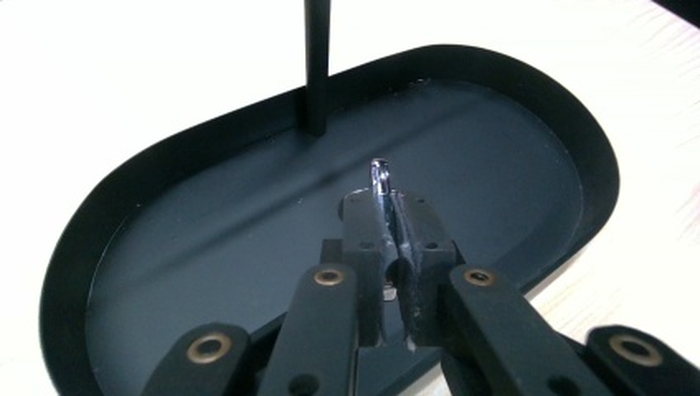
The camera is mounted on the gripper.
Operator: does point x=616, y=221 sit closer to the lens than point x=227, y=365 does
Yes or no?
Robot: no
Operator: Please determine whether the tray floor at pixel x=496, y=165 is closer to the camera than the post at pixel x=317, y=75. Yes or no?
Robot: no
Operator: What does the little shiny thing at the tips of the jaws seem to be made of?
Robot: Shiny, silvery metal
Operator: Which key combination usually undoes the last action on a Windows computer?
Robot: Ctrl + Z
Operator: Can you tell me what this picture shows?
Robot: A black gripper holds a small shiny object above a dark oval tray with an upright post, on a pale, brightly lit surface.
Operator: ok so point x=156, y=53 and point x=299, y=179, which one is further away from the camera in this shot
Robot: point x=156, y=53
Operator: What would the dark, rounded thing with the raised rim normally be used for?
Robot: It is normally used to hold small items and keep them together in one place.
